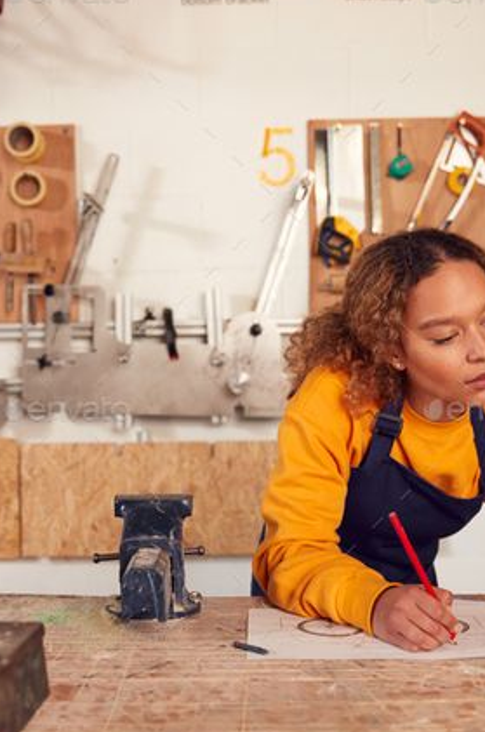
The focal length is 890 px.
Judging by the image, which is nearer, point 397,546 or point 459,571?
point 397,546

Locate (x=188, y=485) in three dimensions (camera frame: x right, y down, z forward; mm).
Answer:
(-196, 440, 3246)

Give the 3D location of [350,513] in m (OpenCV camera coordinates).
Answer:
(0.24, 0.33, 1.95)

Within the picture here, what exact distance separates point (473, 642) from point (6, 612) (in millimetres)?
815

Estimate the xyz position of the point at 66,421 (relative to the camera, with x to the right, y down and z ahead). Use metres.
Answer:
(-0.65, 0.21, 3.34)

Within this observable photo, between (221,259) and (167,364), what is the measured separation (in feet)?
1.44

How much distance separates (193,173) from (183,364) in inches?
28.1

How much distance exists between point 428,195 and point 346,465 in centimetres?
174

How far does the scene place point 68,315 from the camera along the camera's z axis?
3.27 m

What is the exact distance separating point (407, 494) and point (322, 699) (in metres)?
0.80

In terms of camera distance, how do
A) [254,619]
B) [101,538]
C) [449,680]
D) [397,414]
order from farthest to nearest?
[101,538], [397,414], [254,619], [449,680]

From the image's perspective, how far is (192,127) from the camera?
334cm

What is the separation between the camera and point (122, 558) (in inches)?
62.9

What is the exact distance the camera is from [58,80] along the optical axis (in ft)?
11.0

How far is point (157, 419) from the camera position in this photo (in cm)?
332

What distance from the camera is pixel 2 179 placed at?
11.0ft

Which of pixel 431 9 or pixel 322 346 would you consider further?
pixel 431 9

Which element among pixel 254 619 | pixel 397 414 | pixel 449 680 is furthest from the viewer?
pixel 397 414

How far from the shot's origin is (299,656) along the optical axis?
1335 millimetres

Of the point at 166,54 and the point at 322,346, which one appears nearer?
the point at 322,346

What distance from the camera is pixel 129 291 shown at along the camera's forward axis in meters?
3.34

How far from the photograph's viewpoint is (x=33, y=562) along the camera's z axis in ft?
10.9

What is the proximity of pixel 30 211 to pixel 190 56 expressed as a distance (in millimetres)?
818
